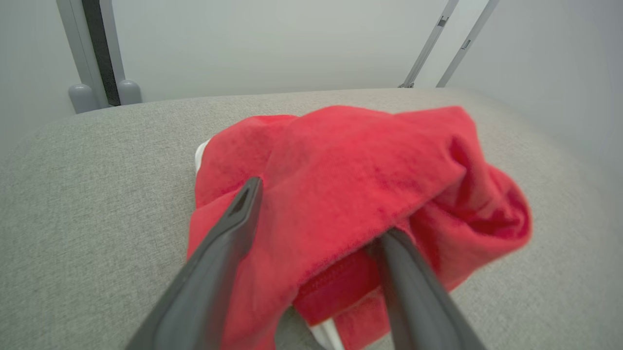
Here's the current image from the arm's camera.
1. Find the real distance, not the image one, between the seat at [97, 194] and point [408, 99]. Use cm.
48.8
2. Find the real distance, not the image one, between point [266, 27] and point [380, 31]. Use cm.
41.2
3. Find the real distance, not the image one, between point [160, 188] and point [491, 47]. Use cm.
106.8
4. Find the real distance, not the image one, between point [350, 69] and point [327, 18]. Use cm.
21.9
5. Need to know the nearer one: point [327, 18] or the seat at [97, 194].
seat at [97, 194]
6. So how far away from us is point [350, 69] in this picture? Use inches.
32.6
